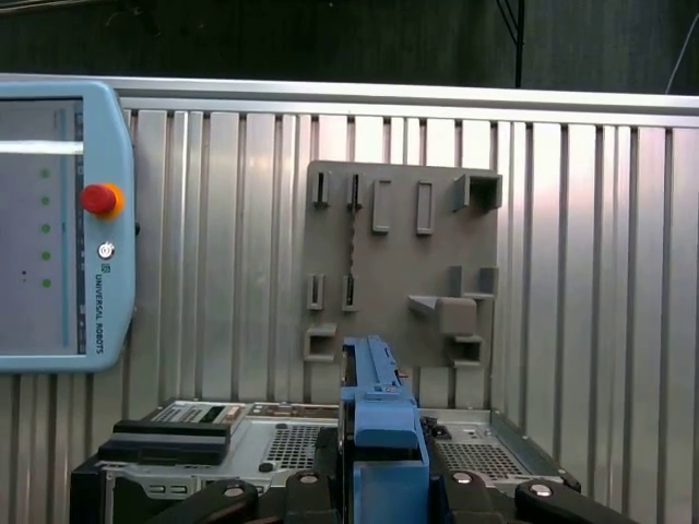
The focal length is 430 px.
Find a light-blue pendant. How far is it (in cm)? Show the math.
Position in the image: (55, 217)
Edge pixels: (68, 81), (68, 371)
Size in pixels = 371 − 81 = 290 px
Real size ≈ 29.0 cm
Distance from the camera = focal length × real size ÷ size in pixels = 430 × 29.0 ÷ 290 = 43.0 cm
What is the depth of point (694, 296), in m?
0.48
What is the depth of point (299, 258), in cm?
46.9
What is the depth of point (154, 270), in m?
0.47
